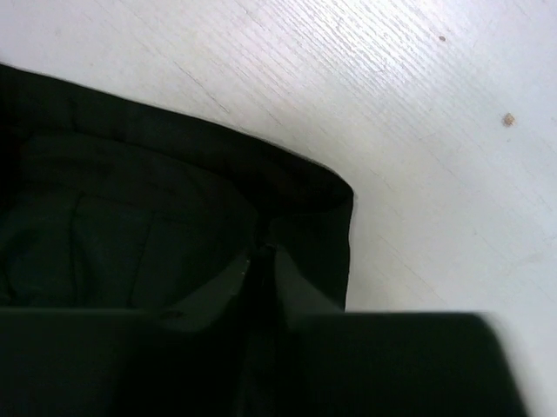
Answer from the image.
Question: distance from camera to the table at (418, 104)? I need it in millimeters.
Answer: 182 mm

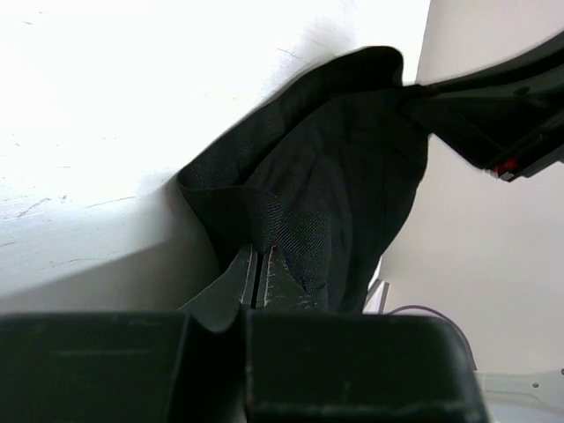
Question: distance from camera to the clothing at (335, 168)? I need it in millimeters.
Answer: 283 mm

